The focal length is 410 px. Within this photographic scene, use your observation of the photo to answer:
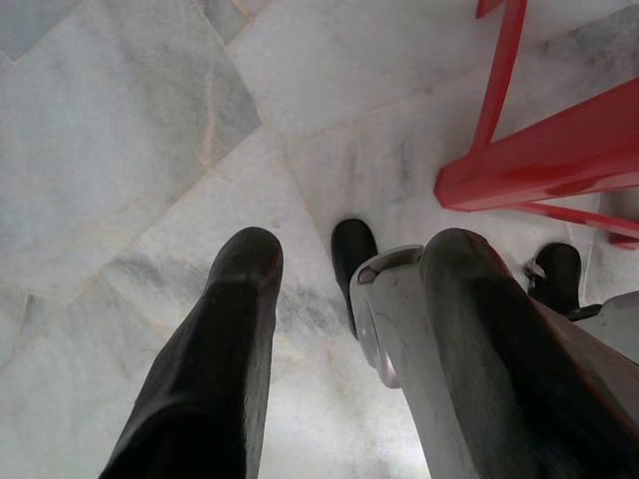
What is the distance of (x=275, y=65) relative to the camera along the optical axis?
24.56 inches

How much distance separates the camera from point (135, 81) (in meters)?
0.634

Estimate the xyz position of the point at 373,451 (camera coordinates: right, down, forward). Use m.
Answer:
(0.088, 0.354, 0.663)

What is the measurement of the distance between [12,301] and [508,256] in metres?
0.814

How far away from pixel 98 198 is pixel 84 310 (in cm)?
18.9

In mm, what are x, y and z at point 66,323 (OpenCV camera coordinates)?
(-422, 144, 668)

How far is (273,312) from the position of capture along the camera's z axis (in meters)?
0.096

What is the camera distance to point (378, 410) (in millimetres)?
657

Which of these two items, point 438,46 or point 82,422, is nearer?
point 438,46

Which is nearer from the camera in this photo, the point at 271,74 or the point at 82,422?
the point at 271,74

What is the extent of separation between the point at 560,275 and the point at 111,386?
2.449 ft

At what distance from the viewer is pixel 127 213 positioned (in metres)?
0.650

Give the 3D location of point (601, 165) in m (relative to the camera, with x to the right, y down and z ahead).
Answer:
(0.212, -0.055, 0.301)

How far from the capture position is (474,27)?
0.612 m

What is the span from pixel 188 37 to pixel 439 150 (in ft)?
1.406

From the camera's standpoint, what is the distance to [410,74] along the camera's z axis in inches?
24.42

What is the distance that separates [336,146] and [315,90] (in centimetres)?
9.2

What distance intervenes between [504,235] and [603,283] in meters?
0.178

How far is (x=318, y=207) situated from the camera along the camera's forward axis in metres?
0.638

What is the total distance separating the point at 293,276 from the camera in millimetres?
646
